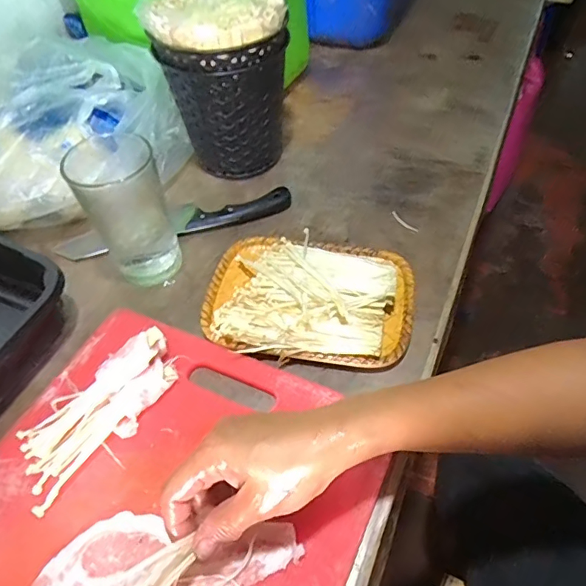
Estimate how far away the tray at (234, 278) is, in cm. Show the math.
Edge pixels: (206, 290), (414, 314)
True size ≈ 18.9 cm
Size in pixels = √((414 - 206)² + (314 - 290)²) = 209 px
Focal length ≈ 480 px
Depth = focal length · true size / size in pixels = 480 · 18.9 / 209 = 43.4 cm
